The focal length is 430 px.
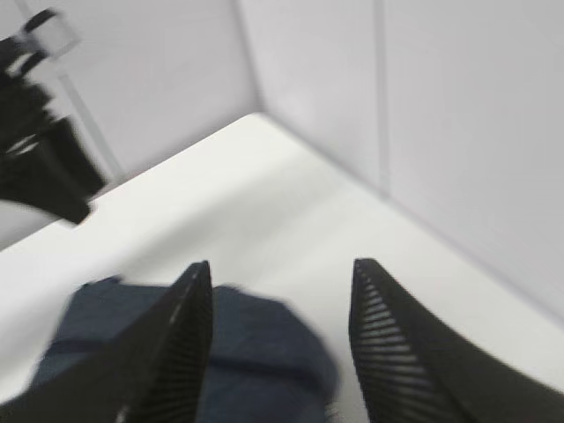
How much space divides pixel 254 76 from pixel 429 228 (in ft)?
1.531

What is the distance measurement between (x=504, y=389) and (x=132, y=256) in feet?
2.160

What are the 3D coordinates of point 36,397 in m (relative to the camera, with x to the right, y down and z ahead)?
(-0.035, 0.028, 0.061)

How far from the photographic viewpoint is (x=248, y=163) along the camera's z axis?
772 millimetres

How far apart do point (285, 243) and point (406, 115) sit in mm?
237

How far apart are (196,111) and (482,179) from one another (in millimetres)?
549

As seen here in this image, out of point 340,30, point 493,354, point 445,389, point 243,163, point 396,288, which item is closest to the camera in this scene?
point 445,389

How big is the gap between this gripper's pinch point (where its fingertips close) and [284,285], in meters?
0.448

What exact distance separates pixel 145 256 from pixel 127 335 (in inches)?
23.95

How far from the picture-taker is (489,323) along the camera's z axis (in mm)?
466

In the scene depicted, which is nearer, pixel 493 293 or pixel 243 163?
pixel 493 293

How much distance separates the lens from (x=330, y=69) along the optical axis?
619 millimetres

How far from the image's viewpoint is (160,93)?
2.559 ft

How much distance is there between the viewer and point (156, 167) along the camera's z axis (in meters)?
0.832

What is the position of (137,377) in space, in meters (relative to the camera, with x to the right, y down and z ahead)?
(-0.022, 0.028, 0.066)

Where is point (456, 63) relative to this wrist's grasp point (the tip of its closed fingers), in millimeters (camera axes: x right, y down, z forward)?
(172, -156, 312)

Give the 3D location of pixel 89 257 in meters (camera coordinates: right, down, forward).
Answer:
(-0.305, 0.098, 0.682)

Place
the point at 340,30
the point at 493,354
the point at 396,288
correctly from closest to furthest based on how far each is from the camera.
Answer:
the point at 396,288 < the point at 493,354 < the point at 340,30

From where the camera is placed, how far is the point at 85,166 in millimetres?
380

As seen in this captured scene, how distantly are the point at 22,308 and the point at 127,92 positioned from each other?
376 mm

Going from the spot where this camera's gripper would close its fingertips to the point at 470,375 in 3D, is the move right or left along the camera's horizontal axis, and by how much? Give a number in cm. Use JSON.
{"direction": "right", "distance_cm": 3.0}

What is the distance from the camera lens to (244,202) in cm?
69.9

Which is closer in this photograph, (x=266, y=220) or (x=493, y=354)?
(x=493, y=354)

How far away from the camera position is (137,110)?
2.549 ft

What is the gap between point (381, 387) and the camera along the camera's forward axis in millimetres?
91

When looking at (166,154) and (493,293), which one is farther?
(166,154)

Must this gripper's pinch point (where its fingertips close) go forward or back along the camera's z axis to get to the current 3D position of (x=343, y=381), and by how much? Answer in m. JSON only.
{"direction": "forward", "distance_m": 0.335}
